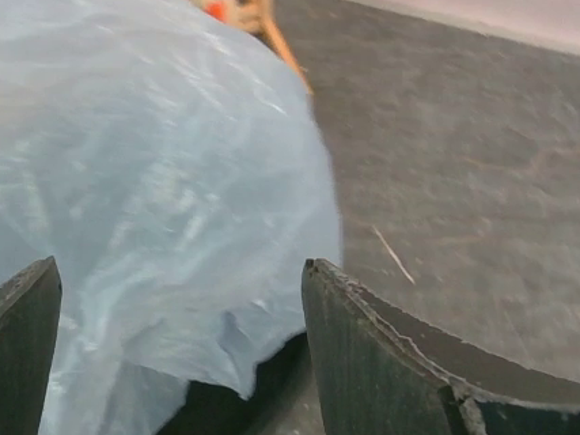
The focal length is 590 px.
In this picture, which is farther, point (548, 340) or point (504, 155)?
point (504, 155)

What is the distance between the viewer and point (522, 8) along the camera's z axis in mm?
720

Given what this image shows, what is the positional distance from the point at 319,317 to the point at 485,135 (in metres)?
0.580

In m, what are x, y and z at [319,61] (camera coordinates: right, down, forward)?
(0.033, -0.186, 0.714)

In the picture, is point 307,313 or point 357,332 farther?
point 307,313

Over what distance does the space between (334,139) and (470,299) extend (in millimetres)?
216

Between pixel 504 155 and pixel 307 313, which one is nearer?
pixel 307 313

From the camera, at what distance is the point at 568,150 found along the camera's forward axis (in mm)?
660

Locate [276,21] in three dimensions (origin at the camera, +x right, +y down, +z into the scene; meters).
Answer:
(-0.019, -0.248, 0.745)

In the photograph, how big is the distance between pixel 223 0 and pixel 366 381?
35.4 centimetres

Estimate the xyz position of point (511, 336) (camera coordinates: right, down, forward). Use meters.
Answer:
(0.194, 0.107, 0.571)

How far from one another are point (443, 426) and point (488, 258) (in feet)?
1.826

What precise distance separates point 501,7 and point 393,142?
219 mm

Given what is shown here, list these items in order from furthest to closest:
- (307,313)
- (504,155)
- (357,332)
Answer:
(504,155)
(307,313)
(357,332)

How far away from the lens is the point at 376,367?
9.6cm

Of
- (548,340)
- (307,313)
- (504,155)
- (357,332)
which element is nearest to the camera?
(357,332)

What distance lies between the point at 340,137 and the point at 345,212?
92 mm

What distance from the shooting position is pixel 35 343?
0.117 meters

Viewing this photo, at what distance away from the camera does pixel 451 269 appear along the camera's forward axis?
1.964 feet

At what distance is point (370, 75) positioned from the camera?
705 mm

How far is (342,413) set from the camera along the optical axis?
117mm

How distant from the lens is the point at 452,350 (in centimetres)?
9.4

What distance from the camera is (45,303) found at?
12.5 centimetres
